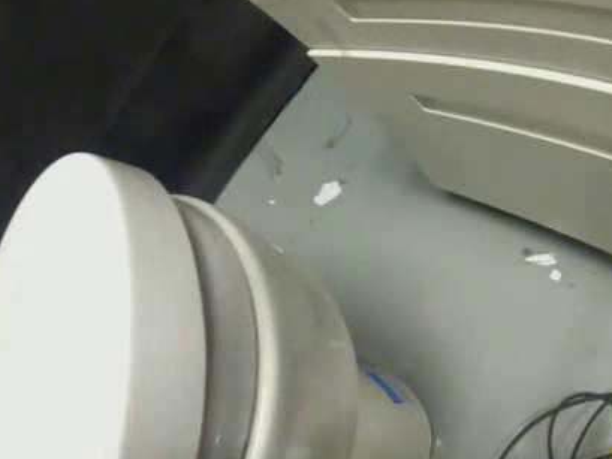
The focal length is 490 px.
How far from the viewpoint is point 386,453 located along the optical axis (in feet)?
1.554

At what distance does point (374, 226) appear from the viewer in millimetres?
787

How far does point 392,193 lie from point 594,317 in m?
0.386

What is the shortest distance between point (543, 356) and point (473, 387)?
0.105 meters

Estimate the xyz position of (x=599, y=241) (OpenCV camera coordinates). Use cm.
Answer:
(32.0, -0.1, 46.6)

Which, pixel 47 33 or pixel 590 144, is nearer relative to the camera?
pixel 590 144

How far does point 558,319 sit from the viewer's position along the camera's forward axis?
55.2 centimetres

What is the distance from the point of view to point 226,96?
3.638 feet

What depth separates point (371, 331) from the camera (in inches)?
28.12

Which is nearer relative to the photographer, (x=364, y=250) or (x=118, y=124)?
(x=364, y=250)

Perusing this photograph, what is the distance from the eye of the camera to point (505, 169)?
1.528ft

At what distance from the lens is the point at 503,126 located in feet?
1.254

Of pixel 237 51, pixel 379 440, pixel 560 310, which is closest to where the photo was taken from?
pixel 379 440

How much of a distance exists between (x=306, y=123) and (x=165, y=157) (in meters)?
0.331

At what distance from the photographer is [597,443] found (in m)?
0.438

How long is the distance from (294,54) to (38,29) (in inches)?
22.93

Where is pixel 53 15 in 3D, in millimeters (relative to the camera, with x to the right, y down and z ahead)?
(-447, -500, 773)

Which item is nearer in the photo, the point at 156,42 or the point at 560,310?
the point at 560,310

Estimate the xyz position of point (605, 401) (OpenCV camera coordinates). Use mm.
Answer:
(357, 200, 457)

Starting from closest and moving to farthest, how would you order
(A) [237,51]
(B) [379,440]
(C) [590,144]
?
(C) [590,144], (B) [379,440], (A) [237,51]

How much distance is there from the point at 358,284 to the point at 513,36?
55.6 centimetres

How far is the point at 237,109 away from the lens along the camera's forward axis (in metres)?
1.144

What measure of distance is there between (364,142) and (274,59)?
1.433 feet
